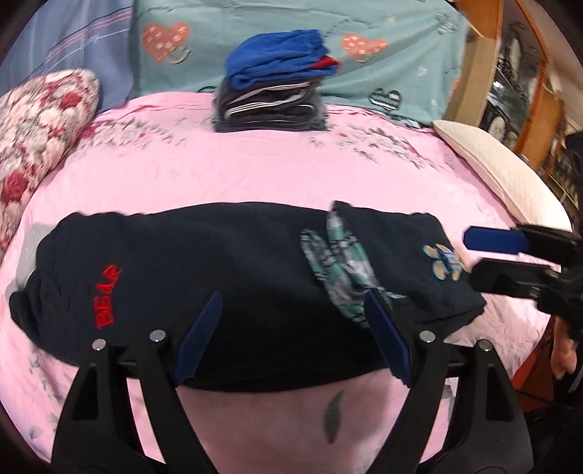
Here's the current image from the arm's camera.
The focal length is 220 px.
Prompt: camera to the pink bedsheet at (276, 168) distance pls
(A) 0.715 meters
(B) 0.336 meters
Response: B

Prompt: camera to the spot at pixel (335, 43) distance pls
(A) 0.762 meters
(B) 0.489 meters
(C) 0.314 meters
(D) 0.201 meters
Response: B

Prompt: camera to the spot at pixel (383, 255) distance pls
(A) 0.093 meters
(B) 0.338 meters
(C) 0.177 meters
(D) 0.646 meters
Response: C

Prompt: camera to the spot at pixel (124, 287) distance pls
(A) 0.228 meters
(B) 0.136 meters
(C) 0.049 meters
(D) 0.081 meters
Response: B

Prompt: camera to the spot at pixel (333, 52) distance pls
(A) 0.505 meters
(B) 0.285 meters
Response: A

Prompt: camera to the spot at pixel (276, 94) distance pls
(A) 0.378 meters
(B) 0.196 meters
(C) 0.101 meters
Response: A

